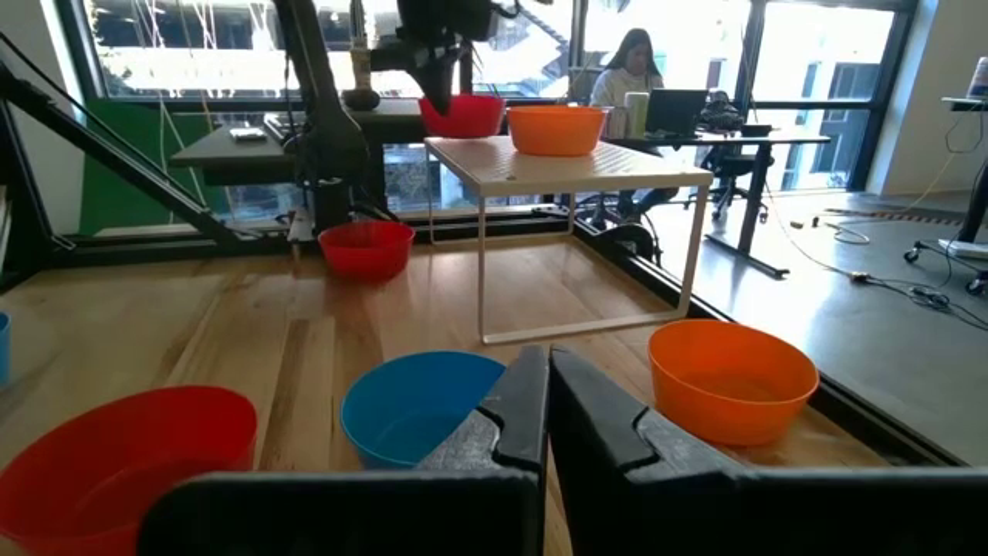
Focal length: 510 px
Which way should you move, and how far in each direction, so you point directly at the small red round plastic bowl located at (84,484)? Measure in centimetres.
left: 25.8 cm, then down: 16.0 cm
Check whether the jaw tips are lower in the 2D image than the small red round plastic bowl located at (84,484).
no
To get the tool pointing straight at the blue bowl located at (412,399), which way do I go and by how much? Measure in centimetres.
left: 7.8 cm, then down: 15.4 cm
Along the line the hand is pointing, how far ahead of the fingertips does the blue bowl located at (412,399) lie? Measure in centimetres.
22.4 cm
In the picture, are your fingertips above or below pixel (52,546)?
above
